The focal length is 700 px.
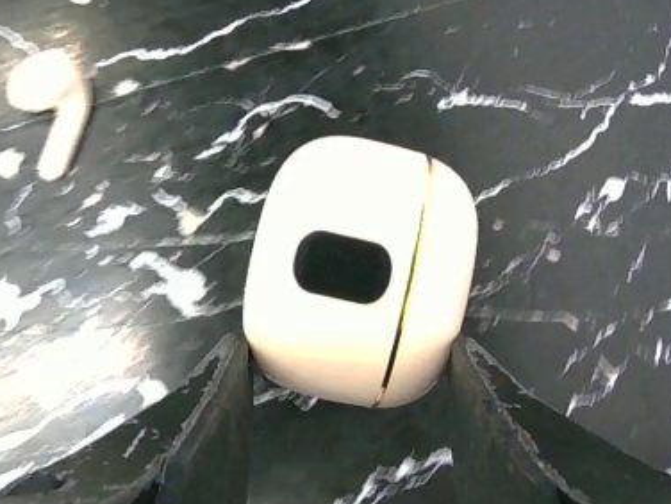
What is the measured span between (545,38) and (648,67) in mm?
35

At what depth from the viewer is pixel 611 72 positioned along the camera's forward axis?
21.2 cm

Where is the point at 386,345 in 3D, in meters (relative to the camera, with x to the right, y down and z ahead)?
(0.010, 0.018, 0.134)

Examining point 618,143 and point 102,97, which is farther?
point 618,143

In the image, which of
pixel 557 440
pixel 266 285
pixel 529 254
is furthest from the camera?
pixel 529 254

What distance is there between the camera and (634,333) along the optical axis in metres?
0.21

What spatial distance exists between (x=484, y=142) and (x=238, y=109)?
0.236 ft

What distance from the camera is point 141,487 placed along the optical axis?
72mm

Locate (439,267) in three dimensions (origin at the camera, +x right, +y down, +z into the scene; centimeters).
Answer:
(2.0, 0.3, 13.6)

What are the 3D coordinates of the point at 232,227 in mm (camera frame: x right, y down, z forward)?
(-28, -7, 194)

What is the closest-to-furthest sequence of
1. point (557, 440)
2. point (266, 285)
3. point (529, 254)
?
1. point (557, 440)
2. point (266, 285)
3. point (529, 254)

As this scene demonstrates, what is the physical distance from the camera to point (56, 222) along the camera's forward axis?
18.7 centimetres

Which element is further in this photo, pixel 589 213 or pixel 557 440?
pixel 589 213

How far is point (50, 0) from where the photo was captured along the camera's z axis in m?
0.19

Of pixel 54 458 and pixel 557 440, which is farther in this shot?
pixel 54 458

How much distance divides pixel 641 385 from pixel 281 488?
0.374ft

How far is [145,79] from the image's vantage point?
0.19 meters

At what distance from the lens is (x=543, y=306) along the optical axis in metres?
0.21

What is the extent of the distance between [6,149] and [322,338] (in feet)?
0.35

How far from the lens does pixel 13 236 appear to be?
0.19 meters

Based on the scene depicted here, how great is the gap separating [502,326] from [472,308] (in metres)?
0.01

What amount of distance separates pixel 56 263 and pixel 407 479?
0.11 m

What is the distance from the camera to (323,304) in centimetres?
13.3
